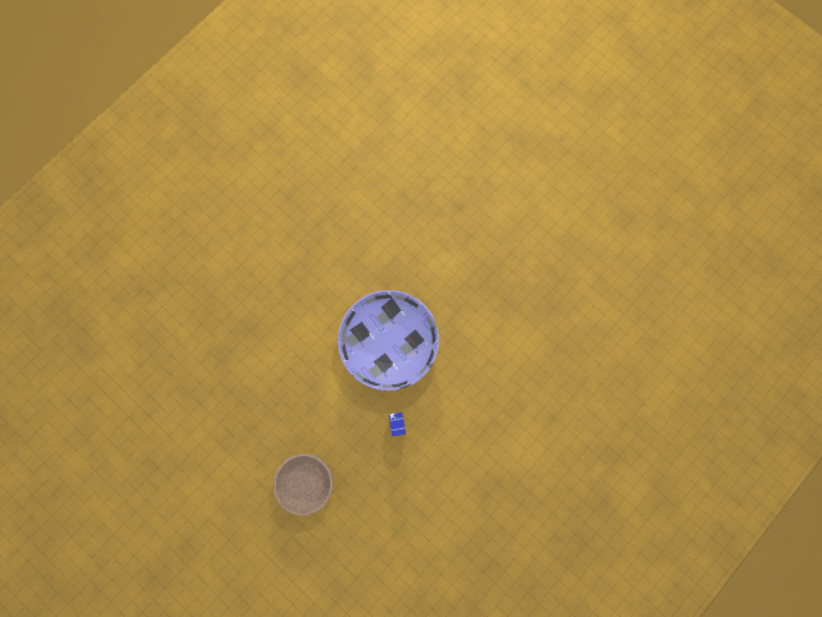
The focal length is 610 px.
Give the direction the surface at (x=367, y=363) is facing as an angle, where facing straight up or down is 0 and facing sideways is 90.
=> 29 deg
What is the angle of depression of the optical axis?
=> 79 deg
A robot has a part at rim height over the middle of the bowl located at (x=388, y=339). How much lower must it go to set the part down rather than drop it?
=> 3.5 cm
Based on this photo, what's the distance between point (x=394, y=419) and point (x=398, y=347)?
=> 11.4 cm
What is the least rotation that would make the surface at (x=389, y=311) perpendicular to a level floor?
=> 60 deg
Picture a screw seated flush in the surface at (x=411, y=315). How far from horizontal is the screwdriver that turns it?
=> 55 deg
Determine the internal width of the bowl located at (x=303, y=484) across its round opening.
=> 7.4 cm
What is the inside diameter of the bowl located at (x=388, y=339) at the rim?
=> 13.7 cm
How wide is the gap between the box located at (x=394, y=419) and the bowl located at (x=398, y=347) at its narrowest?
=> 3.1 cm
